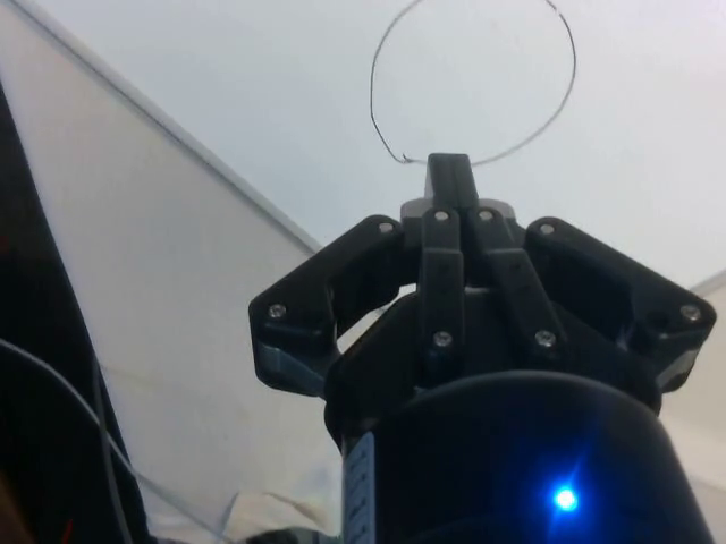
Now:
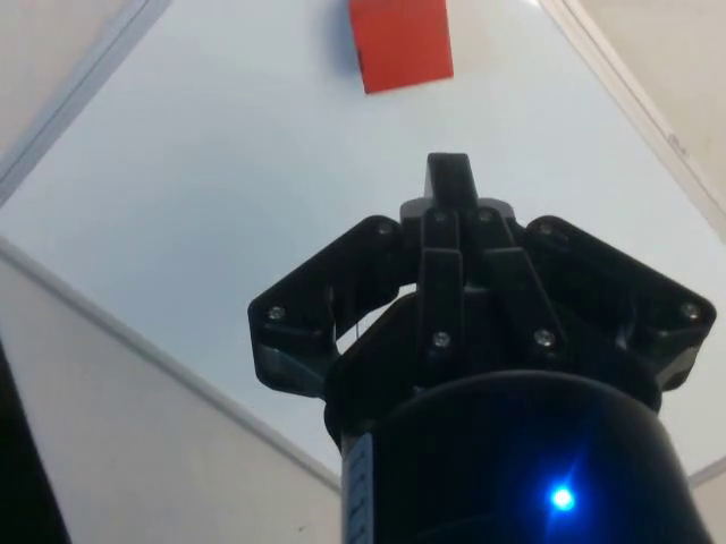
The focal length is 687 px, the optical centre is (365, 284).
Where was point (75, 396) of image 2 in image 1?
[78, 171]
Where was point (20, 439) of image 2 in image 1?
[27, 218]
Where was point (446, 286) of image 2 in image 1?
moved
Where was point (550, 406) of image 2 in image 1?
on the gripper
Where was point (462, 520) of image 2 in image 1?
on the gripper
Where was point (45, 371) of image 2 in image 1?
[47, 141]
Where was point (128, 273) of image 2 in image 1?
[127, 27]
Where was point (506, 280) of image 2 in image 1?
moved
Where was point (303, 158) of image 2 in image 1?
out of view
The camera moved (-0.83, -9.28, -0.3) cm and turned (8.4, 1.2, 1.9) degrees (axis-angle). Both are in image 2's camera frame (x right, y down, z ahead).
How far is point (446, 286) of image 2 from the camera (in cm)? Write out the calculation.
Same point in image 1: it moved, so can't triangulate
Depth by eye ≈ 14.6 cm
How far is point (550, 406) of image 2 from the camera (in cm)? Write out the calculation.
Same point in image 1: it moves with the camera, so can't triangulate
Depth by eye ≈ 11.4 cm
